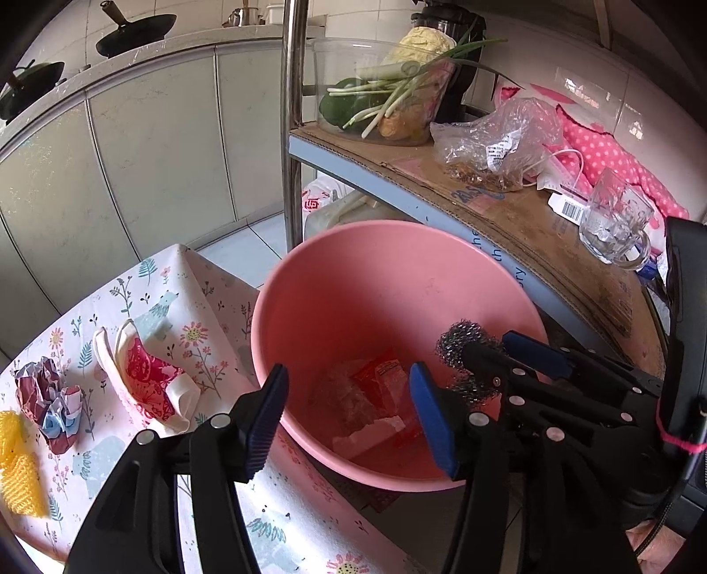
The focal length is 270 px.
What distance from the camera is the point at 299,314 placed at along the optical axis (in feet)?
0.754

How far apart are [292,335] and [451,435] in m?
0.170

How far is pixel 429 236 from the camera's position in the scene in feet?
0.824

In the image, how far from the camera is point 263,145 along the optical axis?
2.652ft

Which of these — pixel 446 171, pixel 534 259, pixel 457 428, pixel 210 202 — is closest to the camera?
pixel 457 428

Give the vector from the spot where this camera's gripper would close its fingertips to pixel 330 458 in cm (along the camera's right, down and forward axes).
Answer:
(-1.0, 4.4, -1.1)

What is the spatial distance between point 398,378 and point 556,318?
0.692 feet

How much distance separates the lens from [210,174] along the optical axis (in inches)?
29.35

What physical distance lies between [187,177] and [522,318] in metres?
0.926

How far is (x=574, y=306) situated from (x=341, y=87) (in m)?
0.385

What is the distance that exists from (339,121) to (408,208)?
0.560 feet

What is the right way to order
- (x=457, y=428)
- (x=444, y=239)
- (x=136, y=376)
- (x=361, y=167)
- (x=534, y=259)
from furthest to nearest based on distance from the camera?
(x=361, y=167) → (x=444, y=239) → (x=534, y=259) → (x=136, y=376) → (x=457, y=428)

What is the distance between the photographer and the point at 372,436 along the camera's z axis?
30.4 centimetres

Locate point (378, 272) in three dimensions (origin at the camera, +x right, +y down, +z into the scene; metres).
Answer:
(0.028, -0.029, 0.280)

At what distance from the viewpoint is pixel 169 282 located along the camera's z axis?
0.184 meters

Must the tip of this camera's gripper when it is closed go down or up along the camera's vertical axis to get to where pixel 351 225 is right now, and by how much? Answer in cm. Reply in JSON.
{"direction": "up", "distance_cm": 10.2}

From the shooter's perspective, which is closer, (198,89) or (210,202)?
(198,89)

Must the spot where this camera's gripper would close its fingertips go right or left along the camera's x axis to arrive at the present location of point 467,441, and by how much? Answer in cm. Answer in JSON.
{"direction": "right", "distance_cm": 3.5}

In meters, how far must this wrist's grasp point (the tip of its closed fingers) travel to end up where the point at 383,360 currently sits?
0.236

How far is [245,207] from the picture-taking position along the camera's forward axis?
3.077 feet

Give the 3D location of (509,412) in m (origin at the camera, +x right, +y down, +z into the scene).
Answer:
(0.060, 0.042, 0.084)

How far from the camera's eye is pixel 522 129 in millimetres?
190

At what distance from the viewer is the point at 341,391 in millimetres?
339

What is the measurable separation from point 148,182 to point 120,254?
260mm

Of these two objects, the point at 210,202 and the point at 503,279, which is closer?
the point at 503,279

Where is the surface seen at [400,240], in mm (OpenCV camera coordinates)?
(48, -58, 259)
